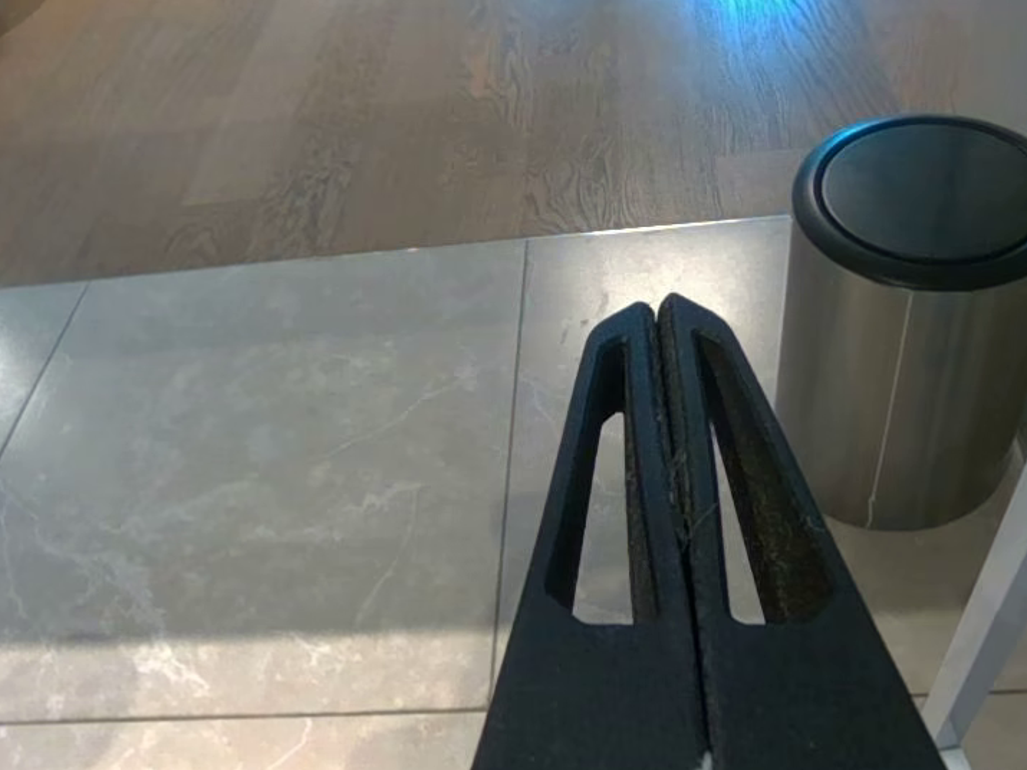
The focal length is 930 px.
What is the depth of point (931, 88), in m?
1.245
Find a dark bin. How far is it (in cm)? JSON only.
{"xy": [927, 306], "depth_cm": 64.0}
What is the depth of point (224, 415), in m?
1.020
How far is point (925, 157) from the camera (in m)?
0.709
